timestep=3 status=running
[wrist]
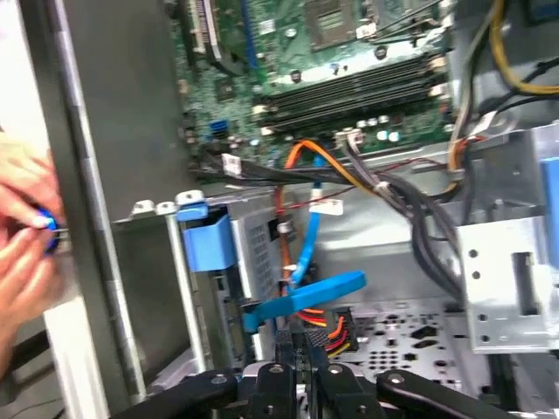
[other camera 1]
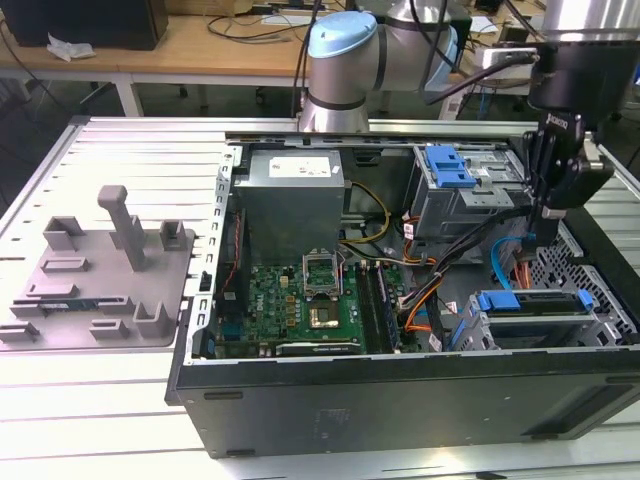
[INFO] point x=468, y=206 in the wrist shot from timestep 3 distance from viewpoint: 0.223 metres.
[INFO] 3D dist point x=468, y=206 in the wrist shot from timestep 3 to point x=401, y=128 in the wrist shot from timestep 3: 0.097 metres.
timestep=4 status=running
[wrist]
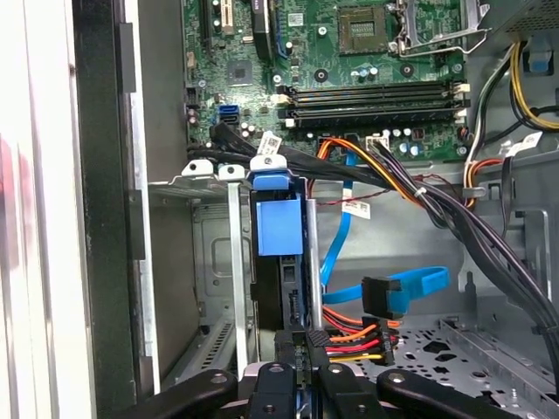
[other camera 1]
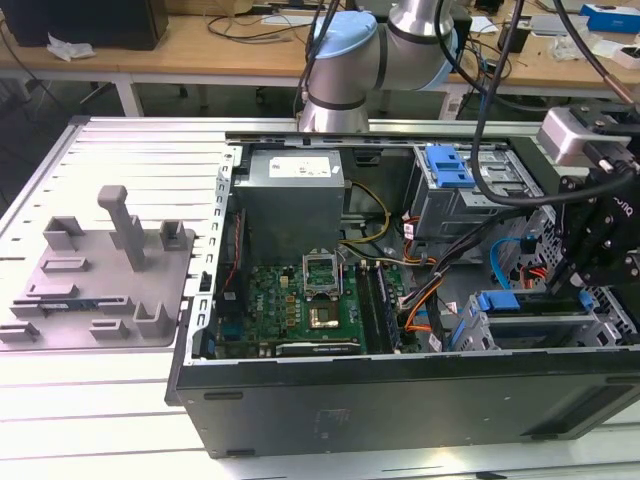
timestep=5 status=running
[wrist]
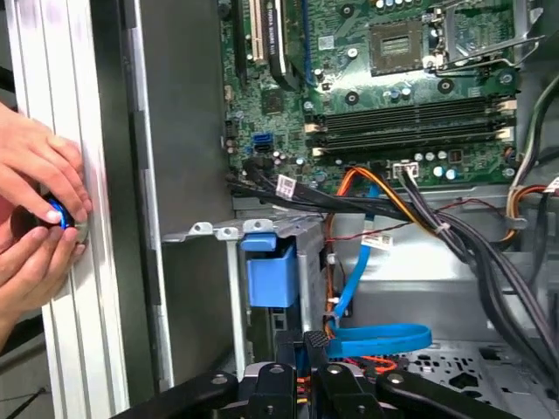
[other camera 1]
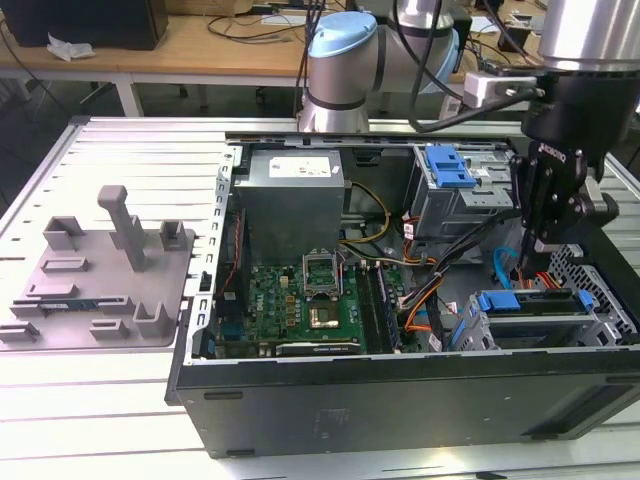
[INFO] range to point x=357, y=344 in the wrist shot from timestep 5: 0.164 metres.
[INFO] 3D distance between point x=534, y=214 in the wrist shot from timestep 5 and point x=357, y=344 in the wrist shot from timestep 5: 0.174 metres.
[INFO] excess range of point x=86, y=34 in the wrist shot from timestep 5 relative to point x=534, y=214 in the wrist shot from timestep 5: 0.157 metres.
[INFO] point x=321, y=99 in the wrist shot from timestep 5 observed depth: 0.310 metres.
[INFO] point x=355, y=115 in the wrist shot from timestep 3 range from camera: 0.294 metres.
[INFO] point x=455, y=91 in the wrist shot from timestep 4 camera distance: 0.287 metres.
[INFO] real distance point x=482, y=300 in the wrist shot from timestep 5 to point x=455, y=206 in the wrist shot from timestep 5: 0.112 metres.
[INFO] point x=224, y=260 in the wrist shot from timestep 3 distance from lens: 0.202 metres.
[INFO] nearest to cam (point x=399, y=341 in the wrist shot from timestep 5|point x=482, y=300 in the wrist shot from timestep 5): Point x=399, y=341 in the wrist shot from timestep 5.
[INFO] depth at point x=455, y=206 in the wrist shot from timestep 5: 0.292 metres.
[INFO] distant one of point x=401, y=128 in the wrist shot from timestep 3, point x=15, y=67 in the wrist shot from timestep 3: Point x=15, y=67 in the wrist shot from timestep 3.
